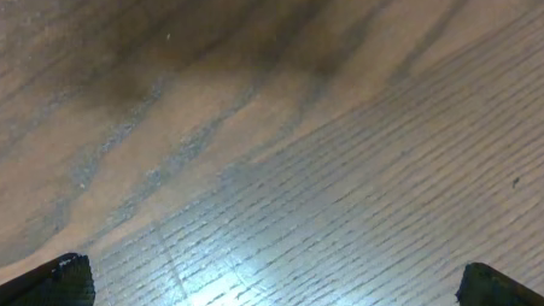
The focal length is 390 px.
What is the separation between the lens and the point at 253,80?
15.6 centimetres

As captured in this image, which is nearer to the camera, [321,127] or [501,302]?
[501,302]

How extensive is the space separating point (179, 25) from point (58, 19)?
0.05 m

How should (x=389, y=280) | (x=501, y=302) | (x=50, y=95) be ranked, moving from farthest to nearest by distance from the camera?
(x=389, y=280), (x=50, y=95), (x=501, y=302)

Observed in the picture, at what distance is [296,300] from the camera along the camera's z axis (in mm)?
172

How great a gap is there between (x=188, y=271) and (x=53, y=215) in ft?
0.20

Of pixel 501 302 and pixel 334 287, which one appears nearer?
pixel 501 302

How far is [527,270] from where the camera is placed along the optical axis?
0.18 metres

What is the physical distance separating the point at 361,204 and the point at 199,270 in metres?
0.07

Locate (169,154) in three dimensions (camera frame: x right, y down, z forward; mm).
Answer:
(-42, 1, 159)

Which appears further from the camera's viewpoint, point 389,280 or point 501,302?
point 389,280

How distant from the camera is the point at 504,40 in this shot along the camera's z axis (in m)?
0.16

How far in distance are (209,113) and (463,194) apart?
114 mm

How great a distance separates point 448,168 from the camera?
166mm

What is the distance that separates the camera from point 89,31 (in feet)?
0.49

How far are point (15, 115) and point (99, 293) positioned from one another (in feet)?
0.27

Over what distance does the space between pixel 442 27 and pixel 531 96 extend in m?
0.05

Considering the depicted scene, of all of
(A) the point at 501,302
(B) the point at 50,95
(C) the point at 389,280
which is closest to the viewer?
(A) the point at 501,302

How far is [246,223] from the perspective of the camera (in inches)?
6.51

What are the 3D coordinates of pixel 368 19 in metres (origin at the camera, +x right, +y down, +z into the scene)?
(0.038, -0.053, 0.154)

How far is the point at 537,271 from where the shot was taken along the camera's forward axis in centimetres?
17.6

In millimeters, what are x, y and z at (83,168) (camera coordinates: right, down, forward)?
(-76, 6, 158)

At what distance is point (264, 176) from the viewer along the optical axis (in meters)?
0.16
